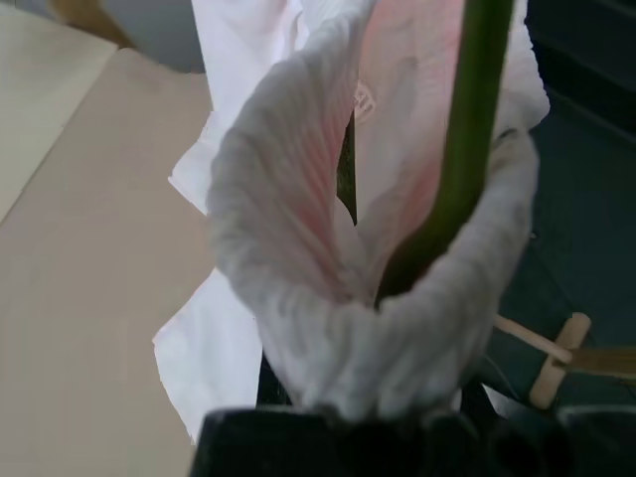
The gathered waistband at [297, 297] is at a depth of 3 inches.
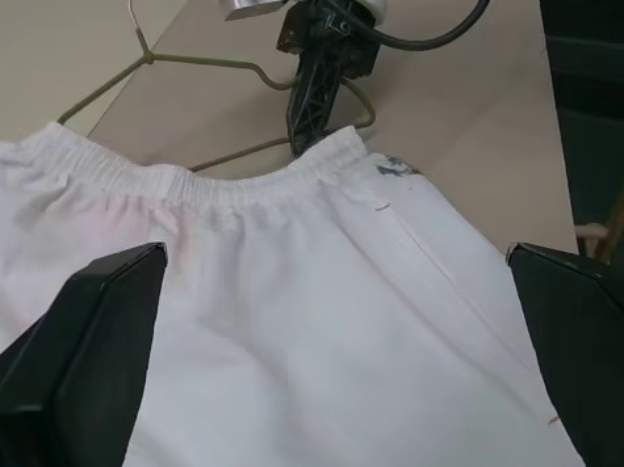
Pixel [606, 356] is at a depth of 3 inches.
